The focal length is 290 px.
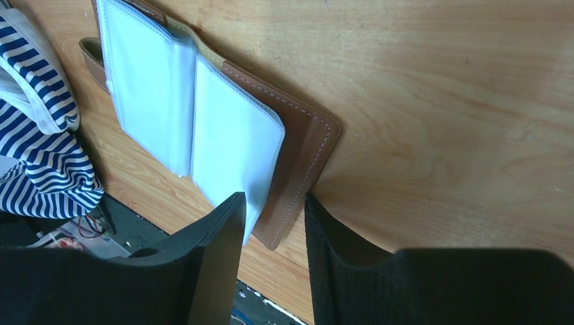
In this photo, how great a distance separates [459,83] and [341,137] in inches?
1.84

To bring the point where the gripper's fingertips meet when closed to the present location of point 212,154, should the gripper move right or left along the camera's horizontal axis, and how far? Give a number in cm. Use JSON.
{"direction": "left", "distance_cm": 3.4}

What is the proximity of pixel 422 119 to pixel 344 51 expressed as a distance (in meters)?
0.035

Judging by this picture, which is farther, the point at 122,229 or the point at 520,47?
the point at 122,229

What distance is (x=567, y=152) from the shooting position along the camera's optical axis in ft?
0.261

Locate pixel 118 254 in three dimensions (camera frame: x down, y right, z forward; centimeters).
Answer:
(16.1, -28.6, 49.8)

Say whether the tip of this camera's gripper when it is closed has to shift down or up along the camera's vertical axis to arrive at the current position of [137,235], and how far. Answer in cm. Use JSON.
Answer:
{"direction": "down", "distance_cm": 7.7}

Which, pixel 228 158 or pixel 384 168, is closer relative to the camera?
pixel 384 168

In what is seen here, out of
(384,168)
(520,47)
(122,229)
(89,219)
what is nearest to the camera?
(520,47)

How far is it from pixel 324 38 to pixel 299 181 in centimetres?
6.6

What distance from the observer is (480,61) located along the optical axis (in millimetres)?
81

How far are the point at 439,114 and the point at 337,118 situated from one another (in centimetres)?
3.7

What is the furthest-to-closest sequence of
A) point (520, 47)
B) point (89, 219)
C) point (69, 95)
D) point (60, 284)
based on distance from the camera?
point (89, 219)
point (69, 95)
point (520, 47)
point (60, 284)

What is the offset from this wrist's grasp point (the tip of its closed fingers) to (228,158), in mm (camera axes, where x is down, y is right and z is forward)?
(-21, -24, 6)

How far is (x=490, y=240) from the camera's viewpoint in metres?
0.105

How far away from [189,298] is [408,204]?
0.090 m

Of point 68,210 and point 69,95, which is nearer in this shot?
point 69,95

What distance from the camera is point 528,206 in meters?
0.092

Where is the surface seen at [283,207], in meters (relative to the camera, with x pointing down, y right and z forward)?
(0.025, 0.000, 0.158)

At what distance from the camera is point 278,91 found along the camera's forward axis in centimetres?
12.0

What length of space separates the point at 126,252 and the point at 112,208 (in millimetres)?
117

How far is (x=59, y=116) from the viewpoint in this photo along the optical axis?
23.2 centimetres

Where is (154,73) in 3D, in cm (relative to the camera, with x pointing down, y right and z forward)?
(-4.6, -6.9, 15.3)

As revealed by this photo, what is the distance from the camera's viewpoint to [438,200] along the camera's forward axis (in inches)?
4.28

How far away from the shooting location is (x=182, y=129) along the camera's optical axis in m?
0.169

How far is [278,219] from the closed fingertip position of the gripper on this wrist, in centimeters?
2.3

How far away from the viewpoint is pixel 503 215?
0.321ft
